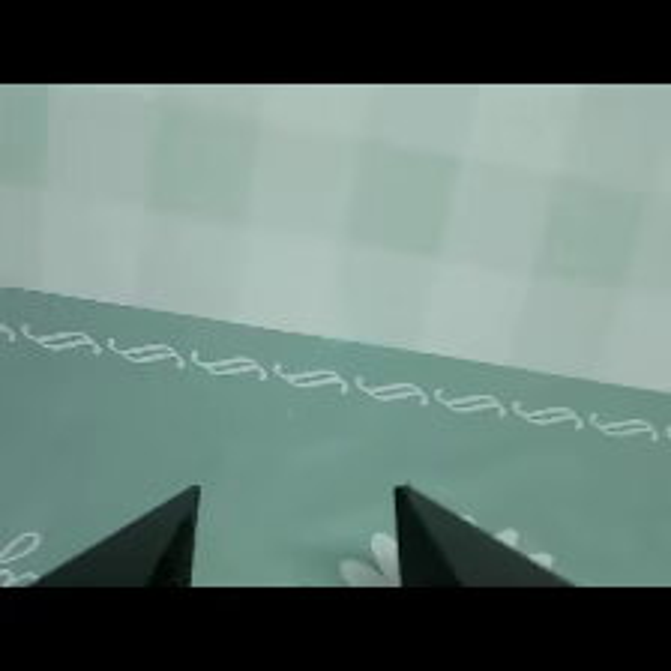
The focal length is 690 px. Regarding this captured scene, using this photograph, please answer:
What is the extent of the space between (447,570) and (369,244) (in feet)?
0.547

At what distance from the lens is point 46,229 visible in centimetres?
28.1

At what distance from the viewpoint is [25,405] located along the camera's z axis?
0.306 meters

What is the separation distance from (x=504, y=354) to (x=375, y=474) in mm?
80

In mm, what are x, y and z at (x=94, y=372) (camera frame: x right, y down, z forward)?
(-86, 0, 301)

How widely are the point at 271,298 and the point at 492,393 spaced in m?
0.109

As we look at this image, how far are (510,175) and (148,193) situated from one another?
147 mm

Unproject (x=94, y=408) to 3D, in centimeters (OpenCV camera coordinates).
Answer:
(-8.8, 1.6, 30.7)

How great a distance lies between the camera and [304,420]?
0.311 meters

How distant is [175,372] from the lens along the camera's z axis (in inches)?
11.91

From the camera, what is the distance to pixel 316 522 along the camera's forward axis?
0.327 m

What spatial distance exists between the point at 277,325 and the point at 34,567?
0.547 ft

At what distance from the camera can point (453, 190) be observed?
0.280m

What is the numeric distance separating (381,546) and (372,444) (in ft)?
0.177

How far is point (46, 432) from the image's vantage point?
31.0 centimetres

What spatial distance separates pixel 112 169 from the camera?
274 millimetres

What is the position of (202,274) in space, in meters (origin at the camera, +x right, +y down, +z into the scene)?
(-0.037, -0.042, 0.288)

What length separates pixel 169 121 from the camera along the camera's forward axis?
269 millimetres
